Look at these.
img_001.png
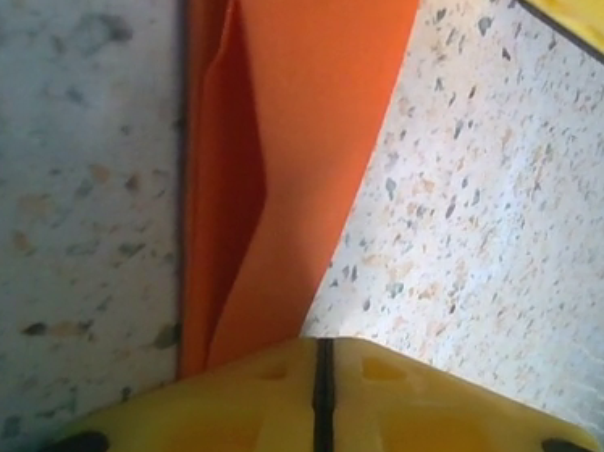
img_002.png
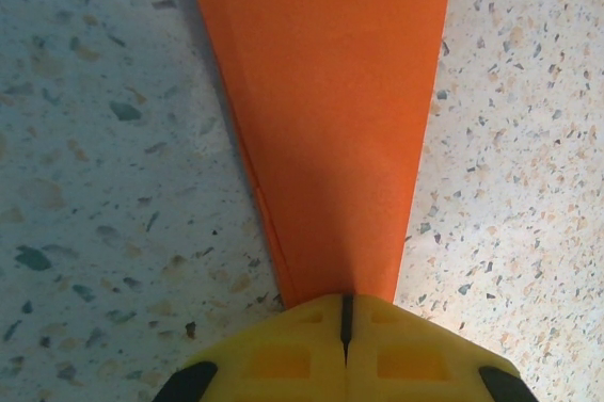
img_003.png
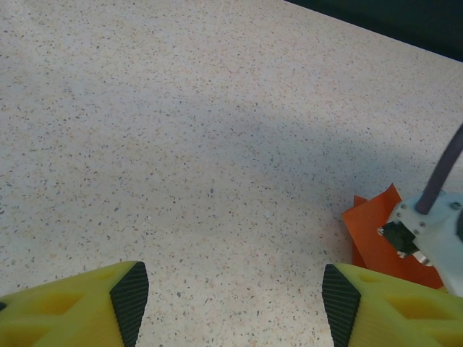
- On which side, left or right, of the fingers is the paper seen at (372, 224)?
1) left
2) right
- 2)
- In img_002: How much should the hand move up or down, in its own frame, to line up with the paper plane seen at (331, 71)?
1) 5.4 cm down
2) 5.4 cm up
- 2)
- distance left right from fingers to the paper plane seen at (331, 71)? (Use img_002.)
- 0.3 cm to the left
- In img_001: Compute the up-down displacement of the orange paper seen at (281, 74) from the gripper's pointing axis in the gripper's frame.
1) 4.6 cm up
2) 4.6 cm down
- 1)
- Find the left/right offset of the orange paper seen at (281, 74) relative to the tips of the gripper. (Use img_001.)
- 0.5 cm to the left
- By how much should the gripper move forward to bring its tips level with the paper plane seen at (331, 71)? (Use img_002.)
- 0.8 cm
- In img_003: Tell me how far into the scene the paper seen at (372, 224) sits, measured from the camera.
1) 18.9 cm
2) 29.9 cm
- 2)
